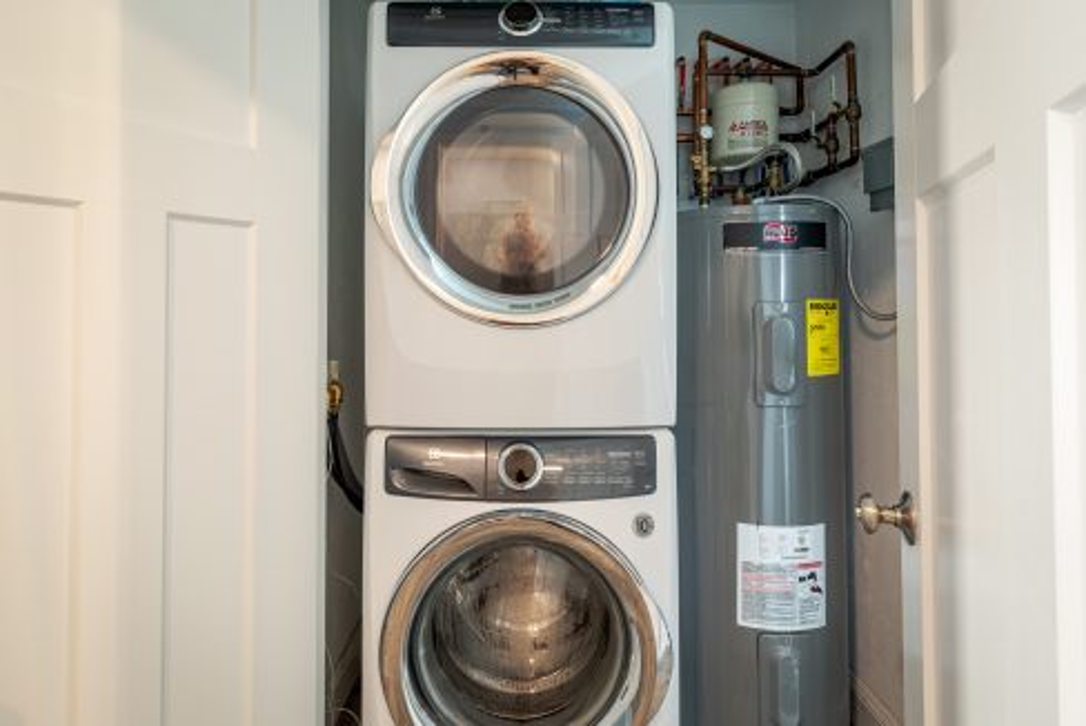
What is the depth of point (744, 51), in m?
1.846
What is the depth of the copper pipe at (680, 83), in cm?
197.2
